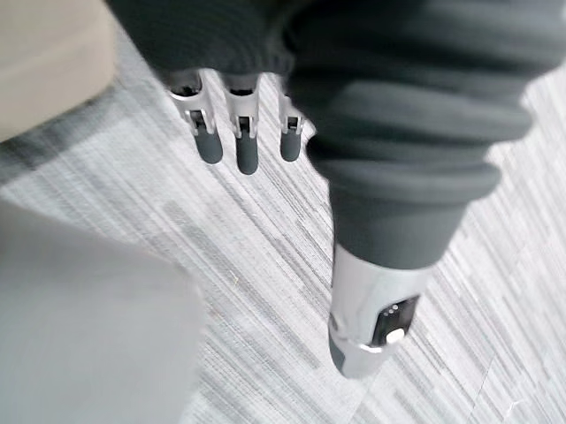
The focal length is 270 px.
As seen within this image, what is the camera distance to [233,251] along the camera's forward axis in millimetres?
581

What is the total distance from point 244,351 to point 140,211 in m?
0.36

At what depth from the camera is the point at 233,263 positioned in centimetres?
57.9

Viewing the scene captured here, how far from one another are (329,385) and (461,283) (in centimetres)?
60.6

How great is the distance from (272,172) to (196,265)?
0.27 meters

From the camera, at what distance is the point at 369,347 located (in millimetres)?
82

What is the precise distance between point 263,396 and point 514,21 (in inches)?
27.40

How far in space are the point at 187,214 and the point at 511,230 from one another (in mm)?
1310

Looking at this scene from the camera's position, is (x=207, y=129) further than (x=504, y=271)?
No

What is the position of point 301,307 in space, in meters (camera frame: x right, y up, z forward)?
(0.029, -0.217, 0.645)

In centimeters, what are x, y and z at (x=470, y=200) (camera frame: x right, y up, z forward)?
(3.7, 0.3, 5.4)

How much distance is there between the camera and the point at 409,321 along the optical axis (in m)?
0.07

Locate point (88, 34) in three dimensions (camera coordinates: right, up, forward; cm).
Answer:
(-27.8, 25.6, 37.2)

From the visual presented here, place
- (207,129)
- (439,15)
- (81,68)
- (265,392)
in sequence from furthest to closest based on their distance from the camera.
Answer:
(265,392)
(81,68)
(207,129)
(439,15)

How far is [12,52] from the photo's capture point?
284 mm

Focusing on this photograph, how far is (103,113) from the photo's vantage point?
0.49m

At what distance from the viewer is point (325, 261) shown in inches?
27.12

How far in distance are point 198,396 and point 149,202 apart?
15.38 inches

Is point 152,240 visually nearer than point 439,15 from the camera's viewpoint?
No

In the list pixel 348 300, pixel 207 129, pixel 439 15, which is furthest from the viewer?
pixel 207 129

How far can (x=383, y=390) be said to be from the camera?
0.74 meters

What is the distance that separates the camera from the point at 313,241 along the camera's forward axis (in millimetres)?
677

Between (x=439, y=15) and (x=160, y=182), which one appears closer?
(x=439, y=15)
